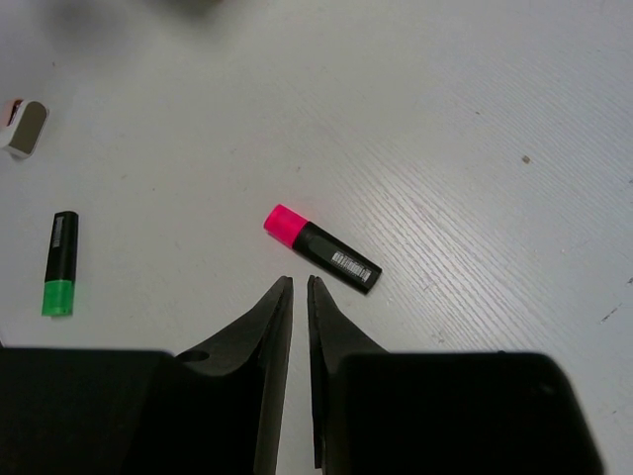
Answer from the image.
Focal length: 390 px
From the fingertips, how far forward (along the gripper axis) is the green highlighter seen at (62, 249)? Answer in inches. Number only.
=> 6.0
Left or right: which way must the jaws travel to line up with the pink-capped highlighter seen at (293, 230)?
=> left
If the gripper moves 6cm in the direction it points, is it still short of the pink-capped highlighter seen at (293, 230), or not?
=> yes
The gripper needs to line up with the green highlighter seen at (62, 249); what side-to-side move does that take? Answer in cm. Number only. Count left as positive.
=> 24.6
